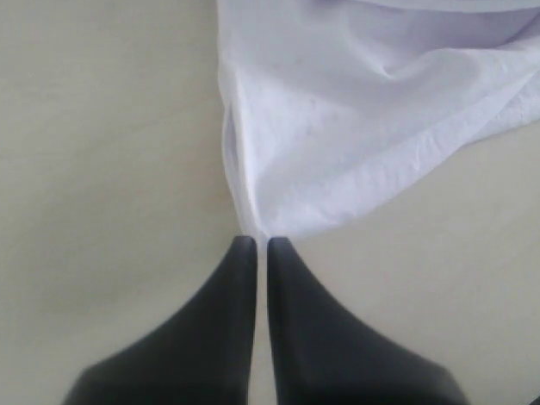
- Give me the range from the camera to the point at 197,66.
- 18.8 cm, roughly.
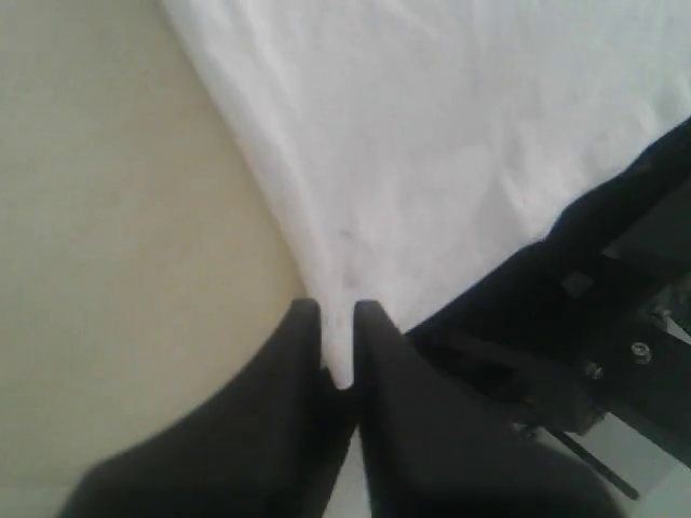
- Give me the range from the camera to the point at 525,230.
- 24.3 cm, roughly.
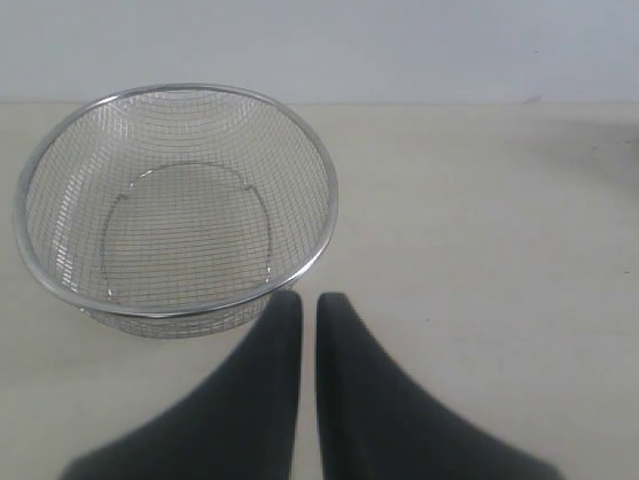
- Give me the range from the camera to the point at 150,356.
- 35.2 cm, roughly.
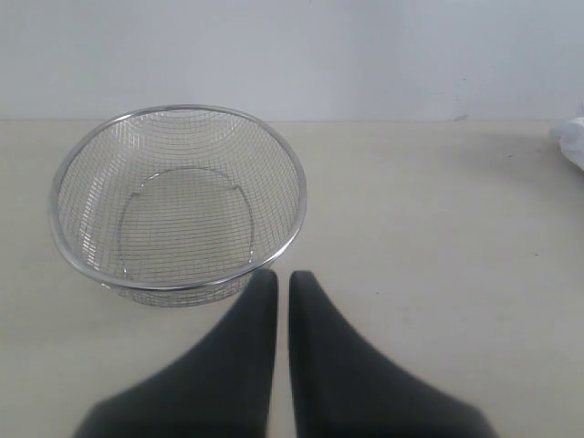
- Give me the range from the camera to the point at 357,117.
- 68.7 cm, roughly.
